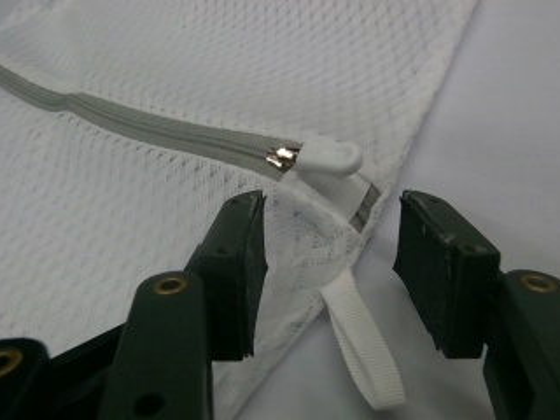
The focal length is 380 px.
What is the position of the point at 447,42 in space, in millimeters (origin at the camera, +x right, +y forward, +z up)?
(70, 154, 70)

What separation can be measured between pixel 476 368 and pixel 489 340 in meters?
0.027

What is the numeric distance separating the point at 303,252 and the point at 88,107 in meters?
0.157

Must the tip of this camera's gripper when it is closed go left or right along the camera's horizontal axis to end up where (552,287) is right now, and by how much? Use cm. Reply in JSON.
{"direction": "right", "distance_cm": 3.0}

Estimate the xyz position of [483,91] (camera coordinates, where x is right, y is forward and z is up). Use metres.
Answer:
(0.078, 0.139, 0.045)

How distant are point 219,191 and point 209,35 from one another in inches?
4.16

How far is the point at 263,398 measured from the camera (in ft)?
0.302

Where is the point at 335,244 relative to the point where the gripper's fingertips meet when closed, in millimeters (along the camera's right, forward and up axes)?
(-2, -5, -3)

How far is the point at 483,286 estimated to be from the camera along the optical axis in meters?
0.068

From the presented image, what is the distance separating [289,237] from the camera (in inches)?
4.65

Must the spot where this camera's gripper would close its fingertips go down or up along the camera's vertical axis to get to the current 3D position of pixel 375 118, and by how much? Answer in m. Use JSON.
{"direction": "up", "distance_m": 0.041}

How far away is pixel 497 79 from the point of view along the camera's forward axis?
140mm

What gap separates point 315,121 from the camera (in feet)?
0.513

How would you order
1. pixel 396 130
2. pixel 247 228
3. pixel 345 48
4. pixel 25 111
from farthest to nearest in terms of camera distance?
pixel 25 111
pixel 345 48
pixel 396 130
pixel 247 228

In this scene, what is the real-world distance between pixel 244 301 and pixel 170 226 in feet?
0.297

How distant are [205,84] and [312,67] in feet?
0.177

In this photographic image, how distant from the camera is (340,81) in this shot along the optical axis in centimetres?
16.5

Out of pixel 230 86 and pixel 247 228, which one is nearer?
pixel 247 228

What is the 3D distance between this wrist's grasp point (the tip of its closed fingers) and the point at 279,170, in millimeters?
40

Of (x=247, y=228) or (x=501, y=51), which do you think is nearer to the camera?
(x=247, y=228)

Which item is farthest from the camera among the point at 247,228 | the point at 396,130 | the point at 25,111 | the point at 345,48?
the point at 25,111

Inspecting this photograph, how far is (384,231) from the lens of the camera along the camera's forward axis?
0.104 m

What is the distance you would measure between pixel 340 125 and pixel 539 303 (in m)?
0.103

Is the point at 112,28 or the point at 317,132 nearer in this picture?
the point at 317,132

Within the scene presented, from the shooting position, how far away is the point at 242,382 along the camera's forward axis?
9.4 centimetres

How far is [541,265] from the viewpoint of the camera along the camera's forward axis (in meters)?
0.101

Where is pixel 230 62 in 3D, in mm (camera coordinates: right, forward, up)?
(-25, 194, 75)
